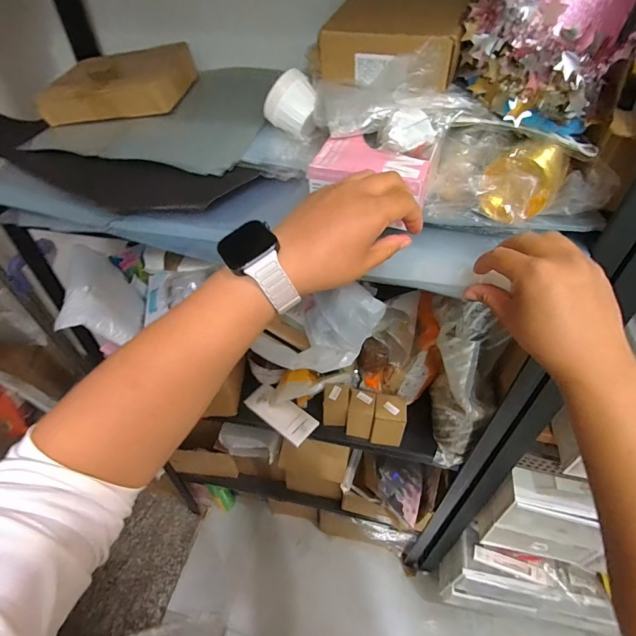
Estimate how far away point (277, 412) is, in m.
0.801
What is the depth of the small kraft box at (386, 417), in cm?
74.8
